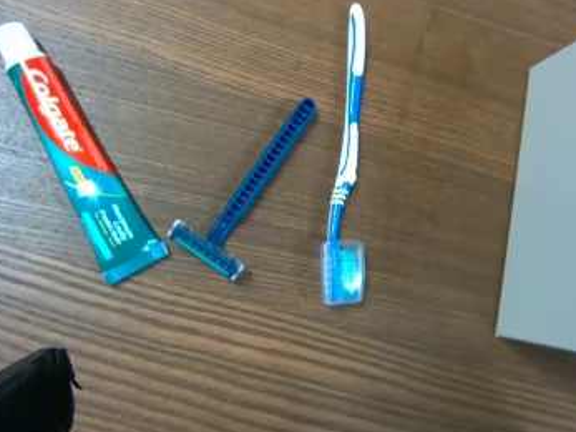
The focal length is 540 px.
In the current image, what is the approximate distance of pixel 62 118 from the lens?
0.288 m

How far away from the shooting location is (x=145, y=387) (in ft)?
0.969

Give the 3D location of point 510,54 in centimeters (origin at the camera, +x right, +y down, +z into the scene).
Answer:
(15.5, -11.3, 35.7)

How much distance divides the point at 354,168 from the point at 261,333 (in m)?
0.108

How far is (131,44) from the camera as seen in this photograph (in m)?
0.314

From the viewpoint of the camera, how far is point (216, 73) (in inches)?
12.61

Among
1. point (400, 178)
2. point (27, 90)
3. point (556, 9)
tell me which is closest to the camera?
point (27, 90)

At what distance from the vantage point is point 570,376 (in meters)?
0.337

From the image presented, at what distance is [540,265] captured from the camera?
30.2 centimetres

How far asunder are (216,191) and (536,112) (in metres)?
0.212

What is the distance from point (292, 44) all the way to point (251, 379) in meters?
0.199

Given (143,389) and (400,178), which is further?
(400,178)

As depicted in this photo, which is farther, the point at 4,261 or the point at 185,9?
the point at 185,9

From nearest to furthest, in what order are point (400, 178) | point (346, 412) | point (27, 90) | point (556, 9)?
point (27, 90) → point (346, 412) → point (400, 178) → point (556, 9)

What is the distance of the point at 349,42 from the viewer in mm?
337

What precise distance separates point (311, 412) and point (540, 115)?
231mm

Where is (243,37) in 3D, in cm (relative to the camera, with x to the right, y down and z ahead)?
(-2.7, -10.9, 32.6)

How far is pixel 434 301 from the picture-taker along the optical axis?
327 mm

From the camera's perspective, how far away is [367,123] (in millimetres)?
333

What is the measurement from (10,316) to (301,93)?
0.650 ft

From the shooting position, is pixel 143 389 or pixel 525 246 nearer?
pixel 143 389

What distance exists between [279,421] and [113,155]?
0.567ft

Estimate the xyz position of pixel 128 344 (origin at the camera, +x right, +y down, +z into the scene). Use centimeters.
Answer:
(-8.3, 6.7, 29.6)
